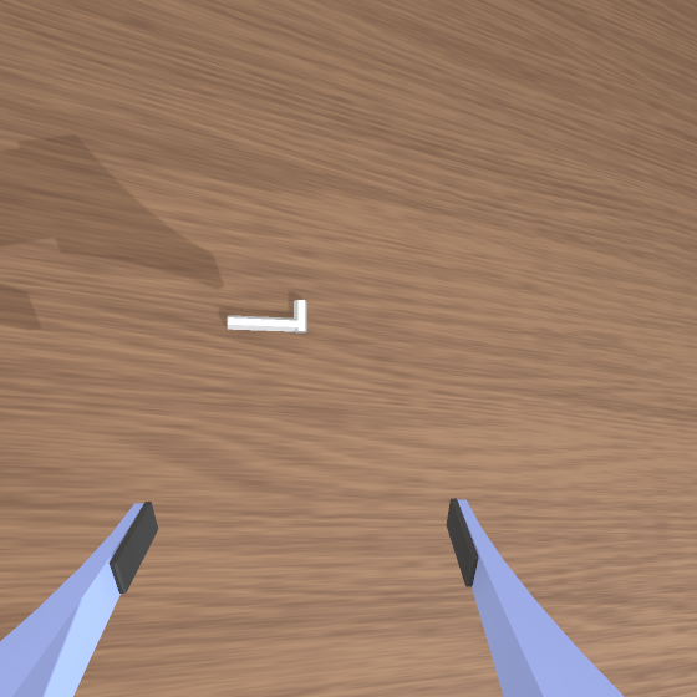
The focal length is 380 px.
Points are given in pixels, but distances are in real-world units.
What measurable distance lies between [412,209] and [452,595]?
9.50 inches

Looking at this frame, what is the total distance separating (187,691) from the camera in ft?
0.601

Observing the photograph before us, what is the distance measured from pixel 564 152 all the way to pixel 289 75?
0.216 m

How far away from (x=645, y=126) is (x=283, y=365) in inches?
14.85

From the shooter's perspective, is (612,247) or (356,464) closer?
(356,464)

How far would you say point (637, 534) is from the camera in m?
0.274

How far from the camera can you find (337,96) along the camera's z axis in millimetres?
249

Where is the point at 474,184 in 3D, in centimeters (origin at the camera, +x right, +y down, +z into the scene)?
(9.0, -11.6, 27.2)

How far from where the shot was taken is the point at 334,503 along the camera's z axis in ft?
0.704

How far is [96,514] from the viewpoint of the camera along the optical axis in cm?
18.2

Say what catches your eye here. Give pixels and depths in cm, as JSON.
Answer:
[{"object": "hex key", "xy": [273, 322], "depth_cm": 21.1}]

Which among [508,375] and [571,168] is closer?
[508,375]

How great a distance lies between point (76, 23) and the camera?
20.8 centimetres

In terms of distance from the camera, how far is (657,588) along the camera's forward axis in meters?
0.273

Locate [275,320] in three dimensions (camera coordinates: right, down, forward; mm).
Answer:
(-40, -15, 212)

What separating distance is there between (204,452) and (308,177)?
171 millimetres

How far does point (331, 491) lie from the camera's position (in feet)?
0.706

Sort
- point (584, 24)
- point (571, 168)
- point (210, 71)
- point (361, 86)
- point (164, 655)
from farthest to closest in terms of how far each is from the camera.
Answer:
point (584, 24) > point (571, 168) > point (361, 86) > point (210, 71) > point (164, 655)
